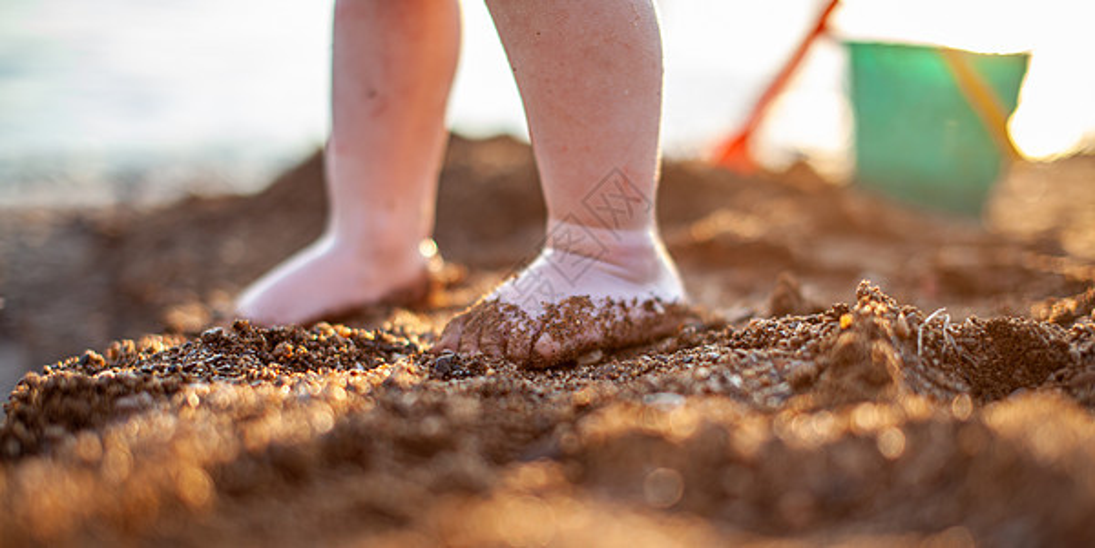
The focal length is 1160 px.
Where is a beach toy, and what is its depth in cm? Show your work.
Pixel: (933, 121)
Edges: (845, 42), (1001, 172)
Size in pixels = sqrt((1001 - 845)^2 + (172 - 42)^2) = 203 px
True size: about 18.0 cm
Depth = focal length * true size / size in pixels = 1160 * 18.0 / 203 = 102.9 cm
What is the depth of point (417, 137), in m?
0.68
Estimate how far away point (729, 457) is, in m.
0.41
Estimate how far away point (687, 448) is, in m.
0.41
